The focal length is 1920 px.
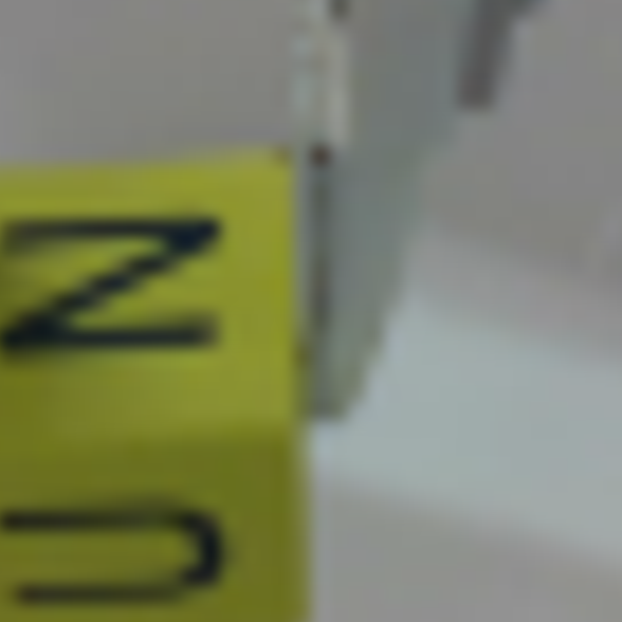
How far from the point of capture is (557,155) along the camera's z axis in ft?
1.153

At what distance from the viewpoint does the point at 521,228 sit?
0.359m

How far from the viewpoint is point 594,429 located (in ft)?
1.114

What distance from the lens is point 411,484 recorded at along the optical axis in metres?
0.326

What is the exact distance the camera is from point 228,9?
13.45 inches

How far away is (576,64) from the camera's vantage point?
34.2cm

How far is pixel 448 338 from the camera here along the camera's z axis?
0.352 m

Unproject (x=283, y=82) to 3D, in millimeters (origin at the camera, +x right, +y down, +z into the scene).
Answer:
(-5, -41, 345)

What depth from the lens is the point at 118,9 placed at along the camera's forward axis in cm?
34.2

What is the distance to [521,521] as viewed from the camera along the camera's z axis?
1.059 feet

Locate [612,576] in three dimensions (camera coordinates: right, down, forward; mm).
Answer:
(49, 43, 316)

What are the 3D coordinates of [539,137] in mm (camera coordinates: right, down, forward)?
(41, -31, 351)
